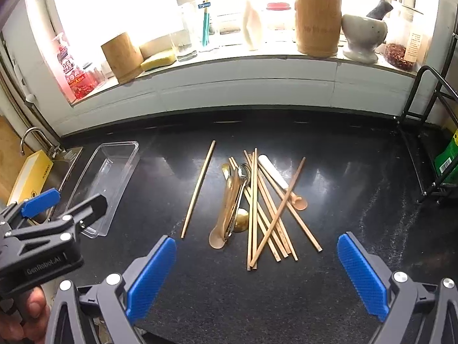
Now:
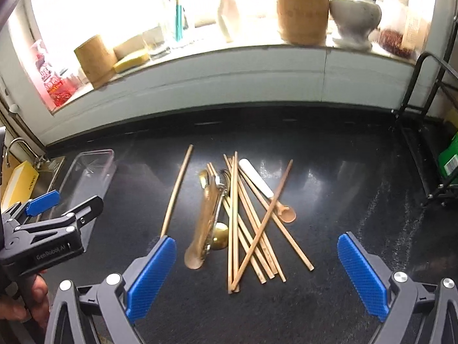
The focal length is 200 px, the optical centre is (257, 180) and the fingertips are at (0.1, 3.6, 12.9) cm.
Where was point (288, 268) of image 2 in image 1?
[300, 249]
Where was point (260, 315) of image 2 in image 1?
[274, 290]
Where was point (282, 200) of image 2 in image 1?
[296, 191]
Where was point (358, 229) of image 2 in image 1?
[360, 218]
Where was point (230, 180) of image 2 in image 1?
[251, 173]
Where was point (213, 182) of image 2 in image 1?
[235, 174]
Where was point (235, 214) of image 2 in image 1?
[255, 202]
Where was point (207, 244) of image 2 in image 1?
[230, 227]
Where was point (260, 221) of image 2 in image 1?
[276, 208]
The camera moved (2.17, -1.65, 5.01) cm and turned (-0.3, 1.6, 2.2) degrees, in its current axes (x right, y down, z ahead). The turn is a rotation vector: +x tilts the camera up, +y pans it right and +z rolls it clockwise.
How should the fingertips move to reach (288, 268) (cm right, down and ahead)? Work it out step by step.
Match in image 1: (300, 249)
Lens distortion: too large to triangulate
Depth by eye ≈ 26.9 cm
Right of the camera ≈ 4.5 cm
Down from the camera ≈ 12.8 cm
Offset = (right, down, depth) - fingertips = (4.5, 12.8, 26.9) - (0.1, 3.6, 12.9) = (4.4, 9.2, 14.0) cm
Would the fingertips close on that exact spot? no
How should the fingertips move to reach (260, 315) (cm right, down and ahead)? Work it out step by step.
Match in image 1: (274, 290)
Lens distortion: too large to triangulate
Depth by eye ≈ 23.4 cm
Right of the camera ≈ 0.4 cm
Down from the camera ≈ 18.9 cm
Offset = (right, down, depth) - fingertips = (0.4, 18.9, 23.4) - (0.1, 3.6, 12.9) = (0.3, 15.3, 10.5) cm
Would the fingertips close on that exact spot? no
